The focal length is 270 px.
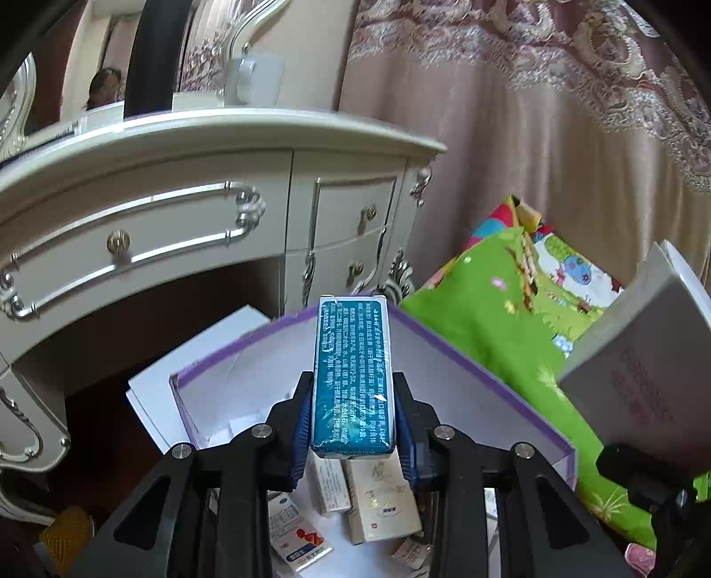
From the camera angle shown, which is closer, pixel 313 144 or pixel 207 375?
pixel 207 375

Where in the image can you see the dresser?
(186, 200)

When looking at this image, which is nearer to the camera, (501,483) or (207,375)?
(501,483)

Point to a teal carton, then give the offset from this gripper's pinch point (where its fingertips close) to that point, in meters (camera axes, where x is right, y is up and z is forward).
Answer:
(353, 373), offset (0.001, 0.010, -0.029)

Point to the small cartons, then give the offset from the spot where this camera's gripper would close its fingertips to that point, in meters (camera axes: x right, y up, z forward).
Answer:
(382, 502), offset (0.026, -0.128, 0.056)

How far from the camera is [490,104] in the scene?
0.486m

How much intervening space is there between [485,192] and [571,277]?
1.086 ft

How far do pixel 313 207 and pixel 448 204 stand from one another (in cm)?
49.3

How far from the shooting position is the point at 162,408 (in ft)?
0.883

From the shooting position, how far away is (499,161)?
0.550 m

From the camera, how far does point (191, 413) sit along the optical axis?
0.670 feet

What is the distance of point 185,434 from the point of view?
0.839 ft

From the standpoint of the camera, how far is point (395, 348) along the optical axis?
0.323m

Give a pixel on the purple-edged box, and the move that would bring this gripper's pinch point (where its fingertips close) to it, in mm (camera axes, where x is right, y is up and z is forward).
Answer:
(508, 394), offset (152, -49, 95)

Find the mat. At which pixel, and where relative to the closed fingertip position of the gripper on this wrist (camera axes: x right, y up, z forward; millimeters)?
[497,320], offset (161, 20, 140)

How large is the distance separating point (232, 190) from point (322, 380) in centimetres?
27.5

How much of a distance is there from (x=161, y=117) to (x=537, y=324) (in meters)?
0.517

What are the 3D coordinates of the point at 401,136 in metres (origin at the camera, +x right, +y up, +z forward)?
(0.077, 0.259, 0.355)

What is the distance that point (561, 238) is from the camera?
0.600 m

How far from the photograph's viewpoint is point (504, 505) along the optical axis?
0.176ft

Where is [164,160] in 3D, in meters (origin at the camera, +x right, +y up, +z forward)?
(-0.188, 0.148, 0.200)

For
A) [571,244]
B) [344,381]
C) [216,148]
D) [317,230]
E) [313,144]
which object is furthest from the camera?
[571,244]
